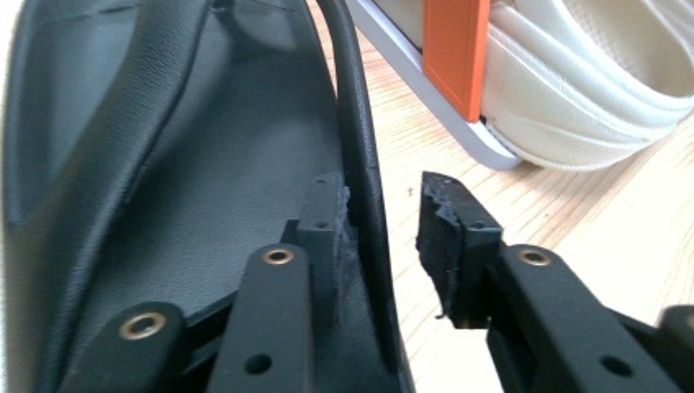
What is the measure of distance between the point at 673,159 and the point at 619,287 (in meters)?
0.131

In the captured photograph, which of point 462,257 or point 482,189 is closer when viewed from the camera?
point 462,257

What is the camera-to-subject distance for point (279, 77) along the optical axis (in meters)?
0.165

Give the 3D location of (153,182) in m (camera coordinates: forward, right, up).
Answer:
(0.116, -0.064, 0.005)

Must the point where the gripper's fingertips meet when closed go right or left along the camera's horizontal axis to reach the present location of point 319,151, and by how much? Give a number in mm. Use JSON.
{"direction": "left", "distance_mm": 22}

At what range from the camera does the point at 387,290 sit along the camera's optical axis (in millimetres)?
100

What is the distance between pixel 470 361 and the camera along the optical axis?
0.136 meters

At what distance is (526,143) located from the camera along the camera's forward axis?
168mm

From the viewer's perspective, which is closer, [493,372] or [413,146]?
[493,372]

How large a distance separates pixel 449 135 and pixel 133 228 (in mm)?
150

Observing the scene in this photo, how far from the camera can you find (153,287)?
0.317 ft

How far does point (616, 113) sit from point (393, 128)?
93mm

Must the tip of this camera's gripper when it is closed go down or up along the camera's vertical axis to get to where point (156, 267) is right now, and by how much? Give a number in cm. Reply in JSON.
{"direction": "down", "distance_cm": 1.8}

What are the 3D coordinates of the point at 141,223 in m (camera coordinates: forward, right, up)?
(0.103, -0.060, -0.008)

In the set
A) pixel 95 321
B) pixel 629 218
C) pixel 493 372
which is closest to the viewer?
pixel 95 321

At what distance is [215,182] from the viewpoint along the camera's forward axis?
12.2cm

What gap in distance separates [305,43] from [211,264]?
0.406 feet

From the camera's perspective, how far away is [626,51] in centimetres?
18.1

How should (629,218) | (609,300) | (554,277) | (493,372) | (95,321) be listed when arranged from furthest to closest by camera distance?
(629,218)
(609,300)
(493,372)
(95,321)
(554,277)

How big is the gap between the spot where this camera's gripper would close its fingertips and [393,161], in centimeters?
6.1

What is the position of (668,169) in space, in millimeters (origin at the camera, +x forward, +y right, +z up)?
(235, 214, 18)

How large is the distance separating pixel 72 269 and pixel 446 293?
0.082 metres

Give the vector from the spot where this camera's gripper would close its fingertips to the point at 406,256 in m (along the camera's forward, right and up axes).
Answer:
(0.036, 0.015, -0.023)

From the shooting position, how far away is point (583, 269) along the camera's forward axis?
17.4cm

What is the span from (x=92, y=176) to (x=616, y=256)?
22.6 cm

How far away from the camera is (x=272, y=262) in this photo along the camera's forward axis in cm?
7.0

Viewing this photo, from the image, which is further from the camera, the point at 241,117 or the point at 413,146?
the point at 413,146
